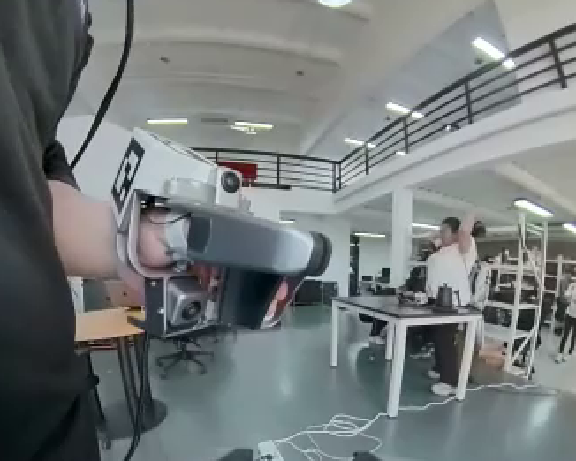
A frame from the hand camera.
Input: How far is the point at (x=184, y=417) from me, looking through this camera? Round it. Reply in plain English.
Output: The point at (x=184, y=417) appears at a camera distance of 135 centimeters.
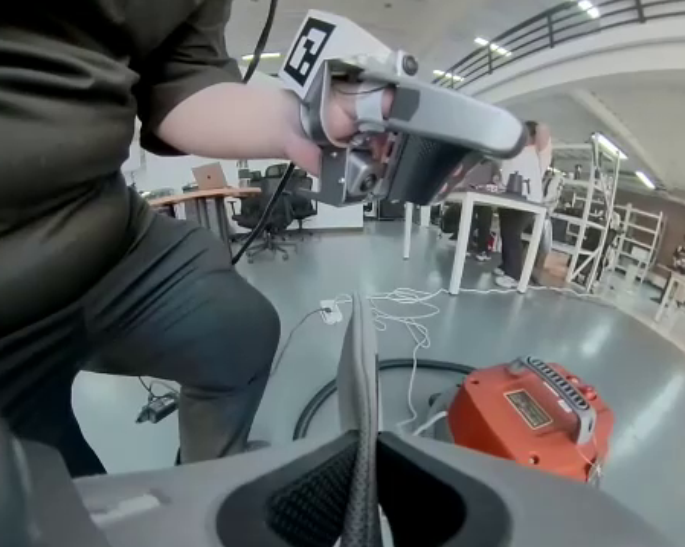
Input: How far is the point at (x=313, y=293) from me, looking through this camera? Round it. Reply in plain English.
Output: The point at (x=313, y=293) appears at a camera distance of 150 centimeters.
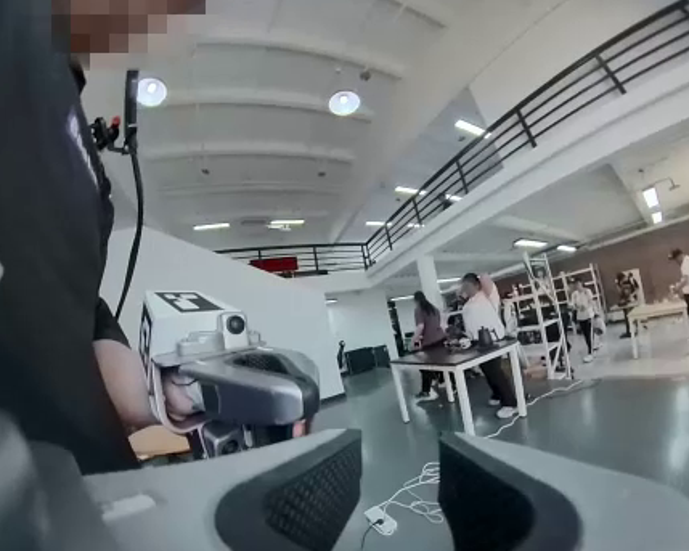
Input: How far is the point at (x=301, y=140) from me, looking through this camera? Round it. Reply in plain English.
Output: The point at (x=301, y=140) appears at a camera distance of 550 centimeters.
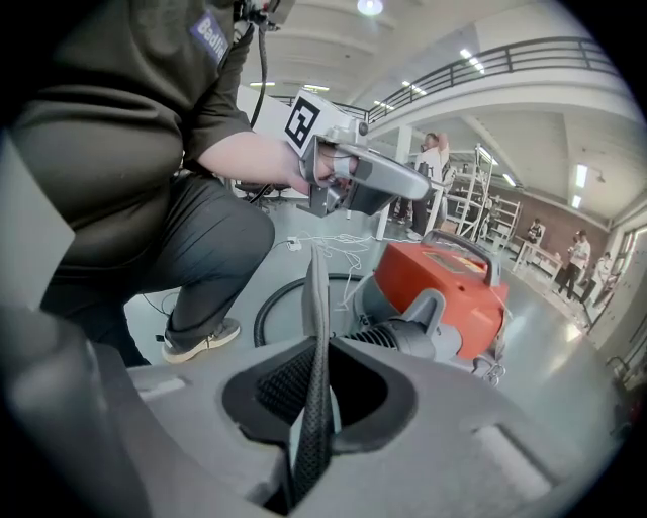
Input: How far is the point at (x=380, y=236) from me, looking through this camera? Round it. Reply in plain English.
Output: The point at (x=380, y=236) appears at a camera distance of 144 centimeters.
